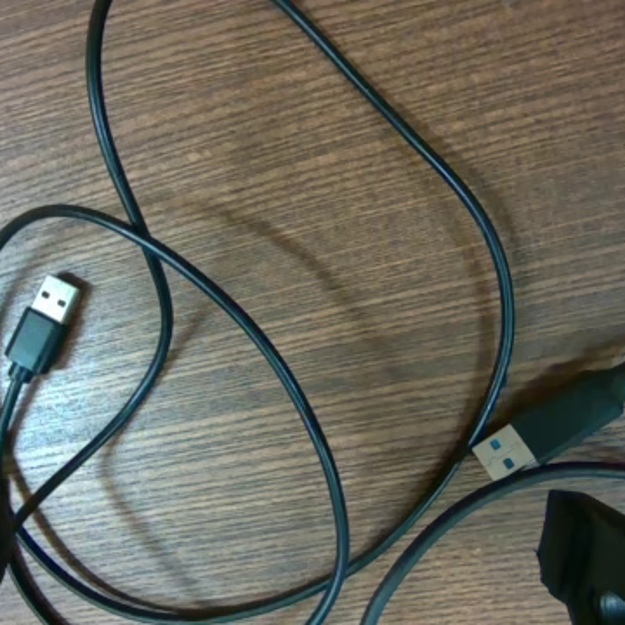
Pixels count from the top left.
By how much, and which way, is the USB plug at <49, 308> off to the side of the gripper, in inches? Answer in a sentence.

The side offset from the fingertips to the USB plug at <49, 308> works out to 3.0 in left.

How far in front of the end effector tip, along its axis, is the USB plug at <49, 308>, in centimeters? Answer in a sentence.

The fingertips would draw even with the USB plug at <49, 308> after a forward move of 9.1 cm.

